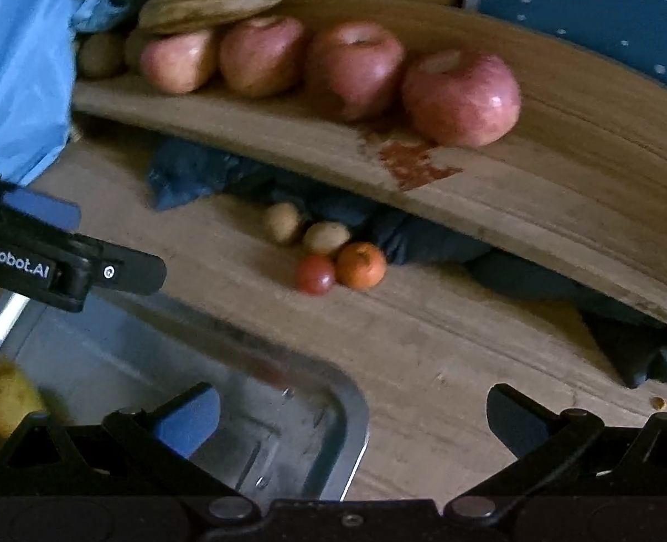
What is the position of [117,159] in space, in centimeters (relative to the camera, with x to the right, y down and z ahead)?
(-22.2, -11.6, 37.3)

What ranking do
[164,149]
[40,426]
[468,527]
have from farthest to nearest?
[164,149] → [40,426] → [468,527]

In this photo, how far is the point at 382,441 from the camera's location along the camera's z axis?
0.685 ft

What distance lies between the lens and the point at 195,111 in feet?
0.94

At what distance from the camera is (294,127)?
0.862 ft

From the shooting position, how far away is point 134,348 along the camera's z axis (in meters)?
0.25

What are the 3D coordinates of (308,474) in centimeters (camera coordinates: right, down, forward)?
(-1.4, 10.7, 20.0)

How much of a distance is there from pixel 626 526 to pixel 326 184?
9.80 inches

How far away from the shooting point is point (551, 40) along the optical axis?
0.656 feet

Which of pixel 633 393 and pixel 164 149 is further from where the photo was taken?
pixel 164 149

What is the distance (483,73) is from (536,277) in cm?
12.5

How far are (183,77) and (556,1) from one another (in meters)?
0.27

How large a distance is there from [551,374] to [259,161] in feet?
0.77

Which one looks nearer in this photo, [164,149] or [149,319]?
[149,319]

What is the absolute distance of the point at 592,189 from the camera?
21.5 cm

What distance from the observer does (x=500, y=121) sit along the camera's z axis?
205mm

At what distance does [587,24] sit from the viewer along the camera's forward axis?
0.18m

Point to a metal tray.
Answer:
[216, 378]
